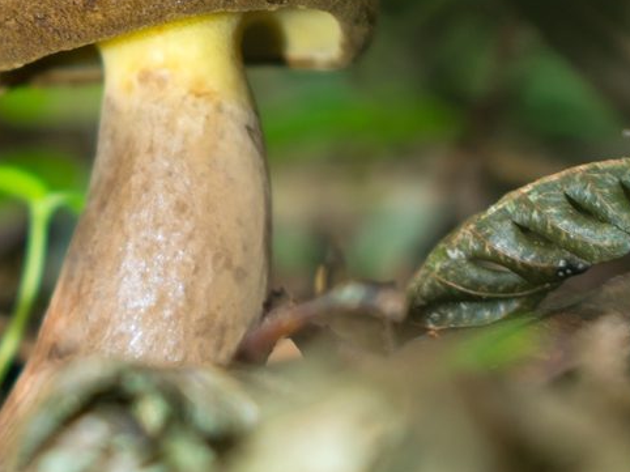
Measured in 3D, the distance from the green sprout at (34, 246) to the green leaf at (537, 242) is 0.098 m.
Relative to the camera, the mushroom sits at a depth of 0.253 m.
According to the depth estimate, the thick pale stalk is 0.246 m from the camera.
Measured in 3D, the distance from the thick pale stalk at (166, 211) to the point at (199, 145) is 0.012 m.
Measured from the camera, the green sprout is 0.276 m away.
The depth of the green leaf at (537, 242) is 0.215 m.
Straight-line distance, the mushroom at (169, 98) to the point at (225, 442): 0.082 m.
